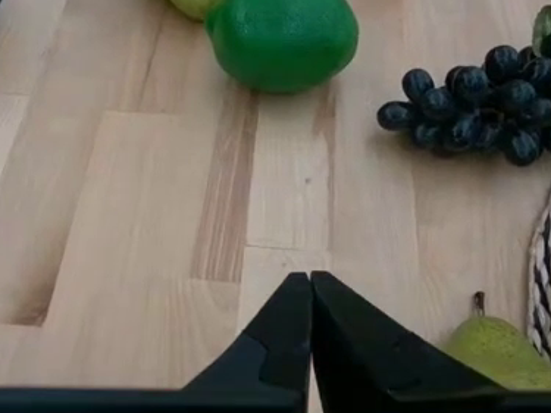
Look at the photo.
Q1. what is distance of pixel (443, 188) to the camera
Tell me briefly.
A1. Close to 10.9 inches.

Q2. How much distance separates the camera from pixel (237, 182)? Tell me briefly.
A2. 10.6 inches or so.

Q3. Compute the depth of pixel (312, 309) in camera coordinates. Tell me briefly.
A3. That's 3.4 inches.

